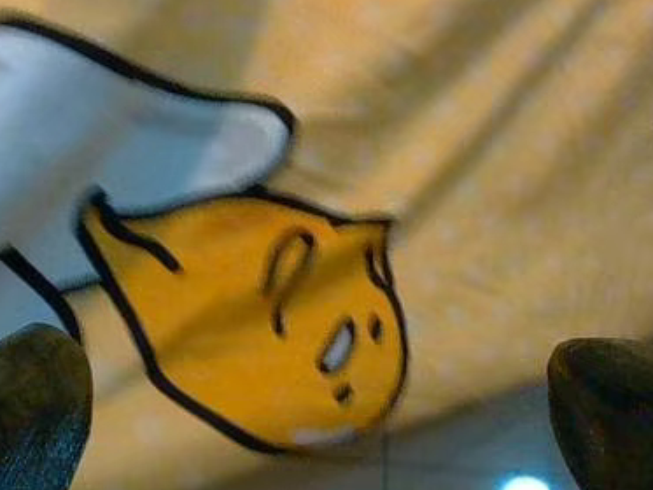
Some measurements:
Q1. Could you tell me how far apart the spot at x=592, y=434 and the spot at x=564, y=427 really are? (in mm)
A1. 8mm.

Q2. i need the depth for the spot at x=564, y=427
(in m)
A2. 0.102m.

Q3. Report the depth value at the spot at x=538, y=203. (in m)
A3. 0.351m.

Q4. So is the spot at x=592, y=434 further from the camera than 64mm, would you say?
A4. Yes.

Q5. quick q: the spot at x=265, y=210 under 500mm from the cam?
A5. Yes.

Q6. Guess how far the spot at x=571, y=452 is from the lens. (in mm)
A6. 100mm.

